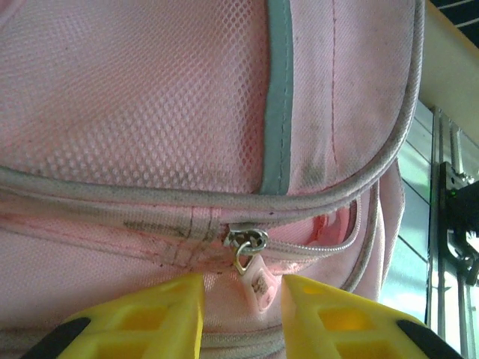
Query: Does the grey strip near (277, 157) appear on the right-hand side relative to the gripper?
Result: Yes.
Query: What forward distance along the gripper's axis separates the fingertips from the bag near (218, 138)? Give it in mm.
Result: 13 millimetres.
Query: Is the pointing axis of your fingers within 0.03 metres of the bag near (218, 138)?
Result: No.
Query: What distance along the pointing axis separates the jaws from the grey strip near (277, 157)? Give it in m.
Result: 0.013 metres.
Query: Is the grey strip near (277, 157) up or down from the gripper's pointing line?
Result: Up.
